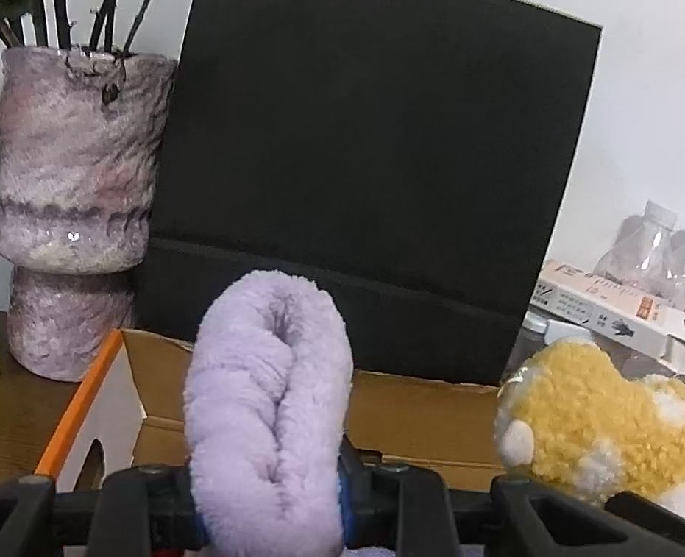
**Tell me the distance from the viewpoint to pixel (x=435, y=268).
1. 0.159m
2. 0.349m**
2

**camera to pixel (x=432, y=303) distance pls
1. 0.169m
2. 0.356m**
2

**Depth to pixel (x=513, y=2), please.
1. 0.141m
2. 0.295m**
2

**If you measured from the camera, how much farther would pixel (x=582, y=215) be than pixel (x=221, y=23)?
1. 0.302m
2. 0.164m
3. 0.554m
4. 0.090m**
2

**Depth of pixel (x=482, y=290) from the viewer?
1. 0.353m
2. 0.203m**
1

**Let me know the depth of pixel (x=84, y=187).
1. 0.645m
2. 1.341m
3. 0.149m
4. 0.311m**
4

